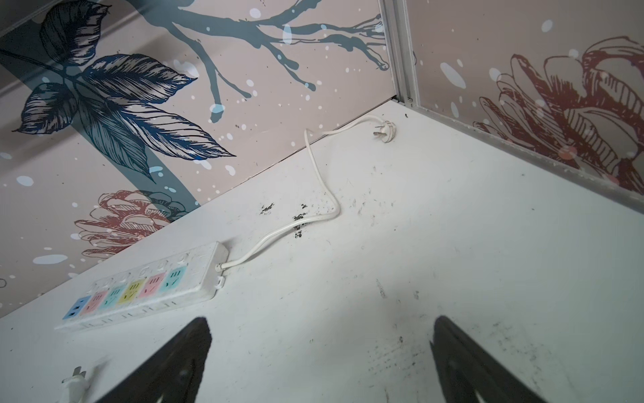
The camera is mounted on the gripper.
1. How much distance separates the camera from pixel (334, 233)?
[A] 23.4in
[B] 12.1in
B
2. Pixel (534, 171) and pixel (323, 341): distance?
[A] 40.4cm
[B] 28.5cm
B
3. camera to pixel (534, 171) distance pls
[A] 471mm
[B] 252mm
B
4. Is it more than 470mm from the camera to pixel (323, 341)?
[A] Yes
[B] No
B
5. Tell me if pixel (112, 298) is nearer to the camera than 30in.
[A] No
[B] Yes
B
